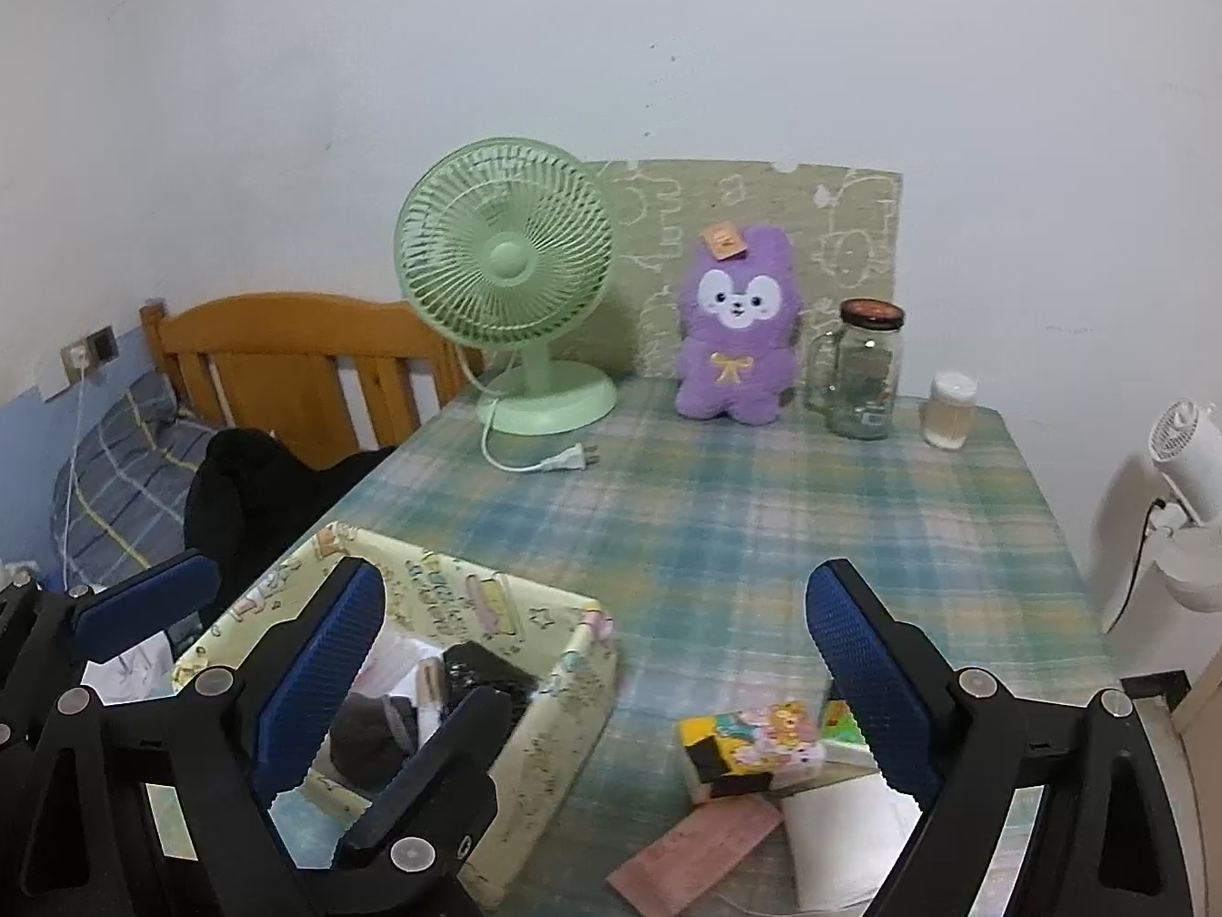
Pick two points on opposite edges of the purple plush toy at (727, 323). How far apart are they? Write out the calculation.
Actual span: about 12.5 cm
Edge pixels: (681, 321), (792, 326)
Span in pixels = sqrt((792 - 681)^2 + (326 - 321)^2) = 111 px
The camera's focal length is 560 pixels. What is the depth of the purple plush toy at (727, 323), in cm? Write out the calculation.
Distance = focal length * actual span / span in pixels = 560 * 12.5 / 111 = 63.1 cm
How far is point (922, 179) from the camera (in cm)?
52.1
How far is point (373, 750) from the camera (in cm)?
25.0
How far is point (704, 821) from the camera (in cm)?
23.0
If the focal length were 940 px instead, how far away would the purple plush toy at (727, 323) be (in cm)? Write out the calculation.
Distance = focal length * actual span / span in pixels = 940 * 12.5 / 111 = 105.9 cm
